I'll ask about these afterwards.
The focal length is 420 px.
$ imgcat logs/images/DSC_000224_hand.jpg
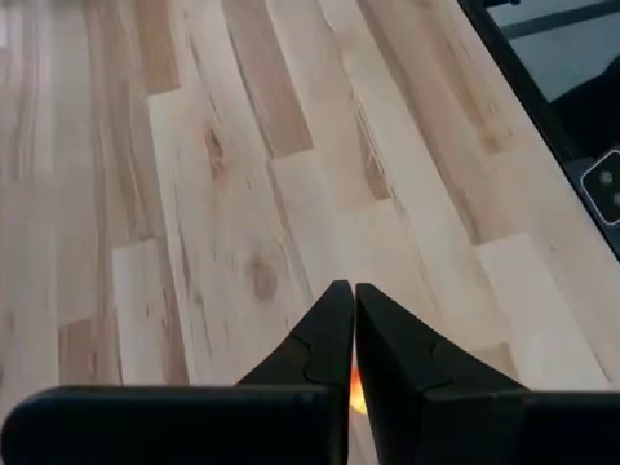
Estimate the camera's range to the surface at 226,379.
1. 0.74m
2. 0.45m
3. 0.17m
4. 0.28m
4
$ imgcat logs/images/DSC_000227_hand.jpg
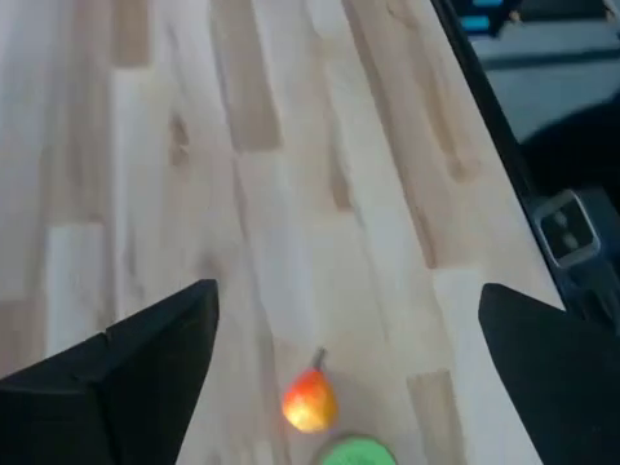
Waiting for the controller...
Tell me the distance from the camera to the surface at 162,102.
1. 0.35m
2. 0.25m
1
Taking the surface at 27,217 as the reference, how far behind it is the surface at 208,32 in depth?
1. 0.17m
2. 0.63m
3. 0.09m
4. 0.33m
3
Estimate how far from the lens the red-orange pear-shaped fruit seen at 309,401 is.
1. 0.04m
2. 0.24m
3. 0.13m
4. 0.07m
2
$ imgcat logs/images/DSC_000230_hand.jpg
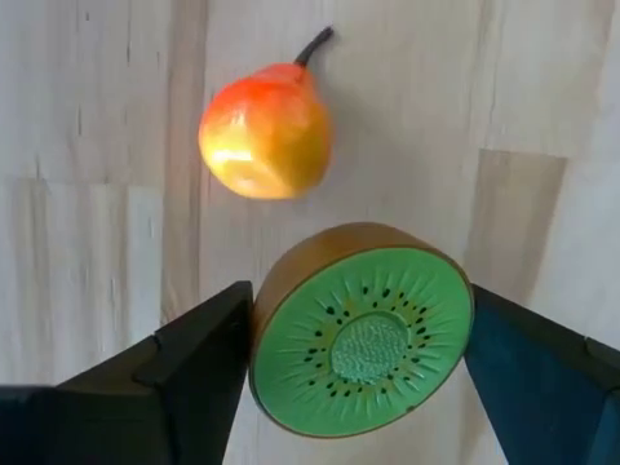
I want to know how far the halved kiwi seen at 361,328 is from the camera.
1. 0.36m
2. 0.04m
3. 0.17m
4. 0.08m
4
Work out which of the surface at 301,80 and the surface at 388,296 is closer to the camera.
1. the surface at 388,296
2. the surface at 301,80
1
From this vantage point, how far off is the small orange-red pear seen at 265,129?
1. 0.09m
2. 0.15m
1
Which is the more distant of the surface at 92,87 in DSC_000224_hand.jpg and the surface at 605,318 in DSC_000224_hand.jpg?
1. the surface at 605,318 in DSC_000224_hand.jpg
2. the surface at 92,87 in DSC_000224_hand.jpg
2
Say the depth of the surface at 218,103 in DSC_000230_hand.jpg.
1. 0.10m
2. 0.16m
1
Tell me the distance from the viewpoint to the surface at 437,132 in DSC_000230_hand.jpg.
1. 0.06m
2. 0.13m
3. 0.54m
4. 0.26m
2
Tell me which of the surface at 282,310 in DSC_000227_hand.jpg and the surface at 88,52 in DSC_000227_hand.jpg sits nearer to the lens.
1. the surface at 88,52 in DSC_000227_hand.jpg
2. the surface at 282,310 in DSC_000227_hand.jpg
2
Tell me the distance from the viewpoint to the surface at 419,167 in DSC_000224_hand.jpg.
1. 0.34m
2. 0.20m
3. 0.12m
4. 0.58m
1
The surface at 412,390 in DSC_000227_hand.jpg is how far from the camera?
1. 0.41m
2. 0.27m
2
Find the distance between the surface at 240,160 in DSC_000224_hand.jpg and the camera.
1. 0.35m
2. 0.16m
1
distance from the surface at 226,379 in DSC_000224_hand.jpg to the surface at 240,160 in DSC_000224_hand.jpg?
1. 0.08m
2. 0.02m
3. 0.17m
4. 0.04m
3
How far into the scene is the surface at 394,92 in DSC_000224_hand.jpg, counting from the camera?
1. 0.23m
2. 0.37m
2
